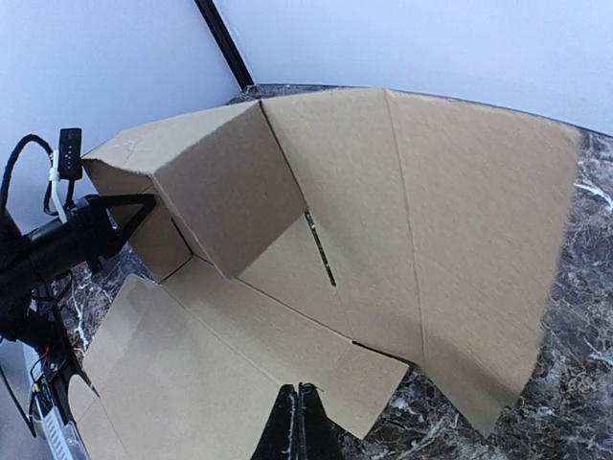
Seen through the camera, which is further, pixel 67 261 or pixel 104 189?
pixel 104 189

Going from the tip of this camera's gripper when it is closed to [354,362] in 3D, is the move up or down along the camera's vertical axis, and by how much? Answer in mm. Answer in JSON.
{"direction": "down", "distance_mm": 41}

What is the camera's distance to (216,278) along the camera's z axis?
353 millimetres

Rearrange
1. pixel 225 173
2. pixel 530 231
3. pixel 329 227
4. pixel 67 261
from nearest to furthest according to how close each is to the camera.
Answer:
1. pixel 530 231
2. pixel 225 173
3. pixel 329 227
4. pixel 67 261

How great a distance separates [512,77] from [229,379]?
0.565 meters

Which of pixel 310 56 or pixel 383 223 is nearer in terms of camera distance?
pixel 383 223

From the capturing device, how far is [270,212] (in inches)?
6.03

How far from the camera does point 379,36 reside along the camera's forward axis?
513 mm

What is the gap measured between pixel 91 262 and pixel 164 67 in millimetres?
599

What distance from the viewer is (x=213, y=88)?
80.4 cm

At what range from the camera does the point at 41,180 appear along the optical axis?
1.814 feet

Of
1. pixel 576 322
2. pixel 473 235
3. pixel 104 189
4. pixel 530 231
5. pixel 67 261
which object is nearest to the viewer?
pixel 530 231

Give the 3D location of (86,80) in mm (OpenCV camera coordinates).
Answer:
(-458, -325, 559)

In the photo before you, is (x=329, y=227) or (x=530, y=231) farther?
(x=329, y=227)

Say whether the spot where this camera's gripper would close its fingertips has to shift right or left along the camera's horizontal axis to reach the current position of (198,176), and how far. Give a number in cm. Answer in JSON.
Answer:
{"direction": "left", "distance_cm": 4.0}

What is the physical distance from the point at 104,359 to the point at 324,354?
1.054ft

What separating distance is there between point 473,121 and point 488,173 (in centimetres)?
1.6

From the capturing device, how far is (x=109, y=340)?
38.7 cm

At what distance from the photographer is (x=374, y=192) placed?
0.127 metres

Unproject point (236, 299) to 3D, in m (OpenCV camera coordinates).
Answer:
(-0.061, 0.068, 0.318)

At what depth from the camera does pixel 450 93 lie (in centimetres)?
50.5

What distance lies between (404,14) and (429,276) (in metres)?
0.512

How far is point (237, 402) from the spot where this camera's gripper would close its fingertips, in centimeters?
18.5

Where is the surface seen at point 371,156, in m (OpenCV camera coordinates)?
(0.027, -0.027, 0.117)

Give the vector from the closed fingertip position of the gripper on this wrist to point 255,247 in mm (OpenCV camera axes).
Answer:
(-20, -44, 56)

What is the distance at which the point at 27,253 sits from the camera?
248mm

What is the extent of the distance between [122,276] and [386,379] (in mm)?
465
